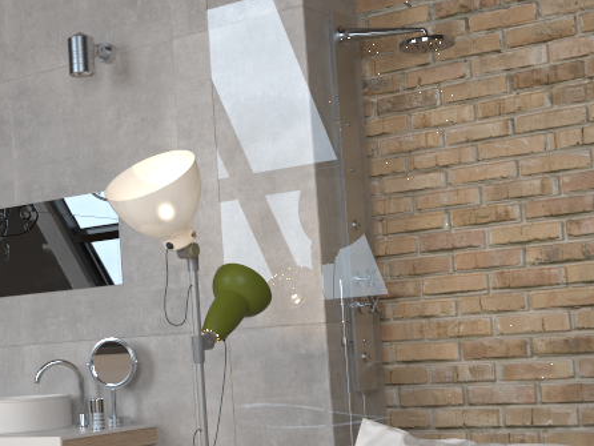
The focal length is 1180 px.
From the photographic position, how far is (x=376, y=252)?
337 cm

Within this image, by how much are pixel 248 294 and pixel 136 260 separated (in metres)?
1.33

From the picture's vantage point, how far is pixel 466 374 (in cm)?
322

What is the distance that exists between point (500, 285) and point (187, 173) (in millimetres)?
877

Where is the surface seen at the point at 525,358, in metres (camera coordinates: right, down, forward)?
(0.59, 0.36, 3.15)

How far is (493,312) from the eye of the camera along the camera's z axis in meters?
3.20

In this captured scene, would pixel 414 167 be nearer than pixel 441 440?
No

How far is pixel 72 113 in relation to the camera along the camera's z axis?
15.7ft

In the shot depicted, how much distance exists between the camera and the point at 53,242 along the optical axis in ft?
15.7

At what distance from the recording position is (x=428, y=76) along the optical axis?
3.33m

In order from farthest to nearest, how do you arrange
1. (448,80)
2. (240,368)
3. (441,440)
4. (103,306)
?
(103,306) > (240,368) > (448,80) > (441,440)

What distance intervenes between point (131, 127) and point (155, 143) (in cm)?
14

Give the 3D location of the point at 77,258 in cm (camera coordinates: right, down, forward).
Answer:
(-89, 14, 472)

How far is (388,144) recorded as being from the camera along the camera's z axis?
3.37 m

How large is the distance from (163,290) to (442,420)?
5.19 feet

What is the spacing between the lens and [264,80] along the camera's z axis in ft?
11.8

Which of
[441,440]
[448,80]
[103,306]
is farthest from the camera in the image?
[103,306]

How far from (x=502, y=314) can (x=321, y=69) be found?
2.91 feet

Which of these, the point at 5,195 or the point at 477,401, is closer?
the point at 477,401

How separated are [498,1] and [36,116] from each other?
231cm

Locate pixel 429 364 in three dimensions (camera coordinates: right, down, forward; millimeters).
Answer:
(359, 387, 3276)

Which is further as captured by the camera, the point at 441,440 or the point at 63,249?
the point at 63,249

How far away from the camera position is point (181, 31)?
4529 mm
